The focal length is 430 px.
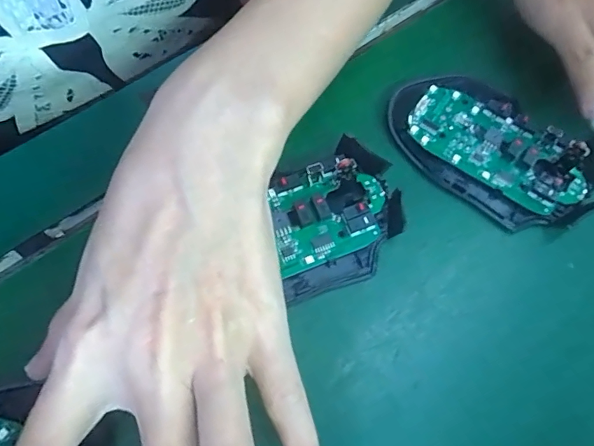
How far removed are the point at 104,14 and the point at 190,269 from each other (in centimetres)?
13.7

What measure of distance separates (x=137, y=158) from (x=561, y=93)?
0.685 ft

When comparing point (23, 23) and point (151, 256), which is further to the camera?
point (23, 23)

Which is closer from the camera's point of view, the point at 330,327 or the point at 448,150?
the point at 330,327

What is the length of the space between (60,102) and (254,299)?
173 millimetres

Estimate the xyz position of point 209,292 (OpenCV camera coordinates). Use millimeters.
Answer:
(-28, 22, 142)

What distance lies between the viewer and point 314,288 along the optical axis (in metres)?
0.199

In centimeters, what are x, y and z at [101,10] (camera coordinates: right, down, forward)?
(-8.6, -9.5, 20.0)

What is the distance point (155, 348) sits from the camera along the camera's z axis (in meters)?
0.134

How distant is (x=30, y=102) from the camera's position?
231 mm

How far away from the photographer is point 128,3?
206 millimetres

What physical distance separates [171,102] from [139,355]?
8.3 cm

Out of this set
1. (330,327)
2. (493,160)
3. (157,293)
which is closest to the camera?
(157,293)

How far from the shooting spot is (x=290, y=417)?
147 millimetres

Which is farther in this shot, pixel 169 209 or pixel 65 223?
pixel 65 223

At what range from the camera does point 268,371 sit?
0.148 m

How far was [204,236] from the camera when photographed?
5.58 inches

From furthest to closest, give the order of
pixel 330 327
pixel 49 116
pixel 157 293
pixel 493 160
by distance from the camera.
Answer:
pixel 49 116 > pixel 493 160 > pixel 330 327 > pixel 157 293

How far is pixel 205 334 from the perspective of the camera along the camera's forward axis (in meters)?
0.140

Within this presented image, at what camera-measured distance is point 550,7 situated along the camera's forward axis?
0.207 m

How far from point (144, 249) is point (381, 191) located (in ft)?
0.384

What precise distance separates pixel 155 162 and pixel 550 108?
0.202 metres

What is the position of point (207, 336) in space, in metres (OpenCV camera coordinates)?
(-0.028, 0.036, 0.140)
